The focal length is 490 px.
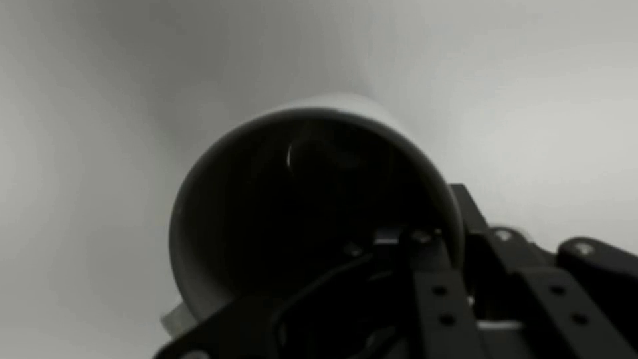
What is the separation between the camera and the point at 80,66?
12.13 inches

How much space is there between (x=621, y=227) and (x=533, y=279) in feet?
0.747

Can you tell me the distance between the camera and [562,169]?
281mm

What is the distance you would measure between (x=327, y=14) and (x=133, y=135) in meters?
0.142

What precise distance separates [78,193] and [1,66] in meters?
0.090

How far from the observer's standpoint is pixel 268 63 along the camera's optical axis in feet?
0.959

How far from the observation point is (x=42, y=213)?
331mm

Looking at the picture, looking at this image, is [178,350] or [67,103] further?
[67,103]

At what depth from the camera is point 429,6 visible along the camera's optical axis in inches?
10.78

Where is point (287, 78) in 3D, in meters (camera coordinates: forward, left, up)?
(0.292, 0.019, 0.061)

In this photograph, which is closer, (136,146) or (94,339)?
(136,146)

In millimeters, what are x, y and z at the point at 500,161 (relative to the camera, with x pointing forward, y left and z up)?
(285, -109, 11)

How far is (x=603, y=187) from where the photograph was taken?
11.01 inches

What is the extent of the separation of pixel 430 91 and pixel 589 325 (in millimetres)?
213

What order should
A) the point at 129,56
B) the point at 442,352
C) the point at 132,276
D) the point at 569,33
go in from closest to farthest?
the point at 442,352, the point at 569,33, the point at 129,56, the point at 132,276

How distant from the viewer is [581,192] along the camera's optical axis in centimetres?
28.2

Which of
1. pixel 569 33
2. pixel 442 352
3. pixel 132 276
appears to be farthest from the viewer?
pixel 132 276

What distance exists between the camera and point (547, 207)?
28.6 cm

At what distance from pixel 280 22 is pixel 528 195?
18.0cm

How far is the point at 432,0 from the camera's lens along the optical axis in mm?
273

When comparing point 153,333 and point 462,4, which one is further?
point 153,333

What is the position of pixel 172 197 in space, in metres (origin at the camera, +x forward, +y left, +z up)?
(0.317, 0.093, -0.011)

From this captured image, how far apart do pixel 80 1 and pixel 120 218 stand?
0.136 metres
